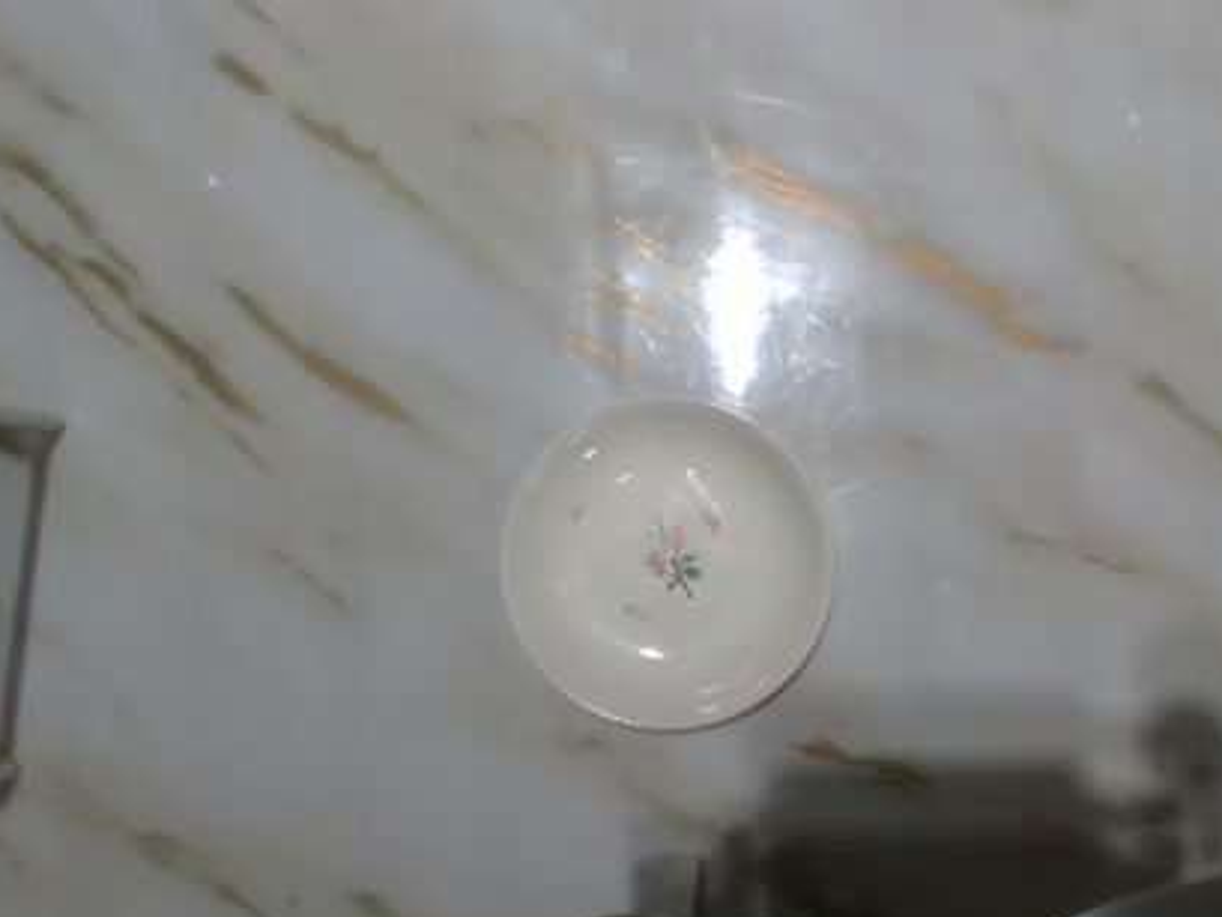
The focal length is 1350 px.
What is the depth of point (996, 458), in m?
0.427
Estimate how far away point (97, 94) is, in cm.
42.5
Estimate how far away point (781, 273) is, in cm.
42.6
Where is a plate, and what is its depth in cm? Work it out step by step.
Position in the image: (664, 533)
Endpoints: (503, 563), (832, 563)
Span in the image = 832 - 503 = 329 px
Physical span: about 10.4 cm
Distance = focal length * physical span / span in the image = 1350 * 10.4 / 329 = 42.7 cm
